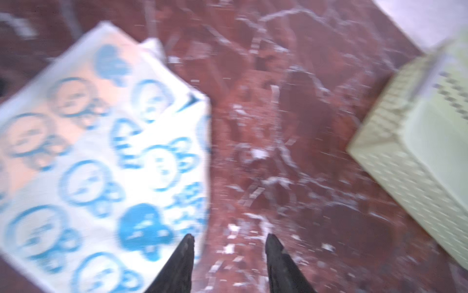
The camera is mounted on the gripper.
<question>How far left or right should I steer the arm to line up with the towel at 104,127 in centimetres?</question>
<answer>left by 15.2 cm</answer>
<question>How far forward is the towel at 104,127, measured from the fingertips along where the gripper points in centimetres?</question>
<answer>13.6 cm</answer>
<question>To point directly at the towel at 104,127, which way does the arm need to shift in the wrist camera view, upward or downward?</question>
<answer>up</answer>
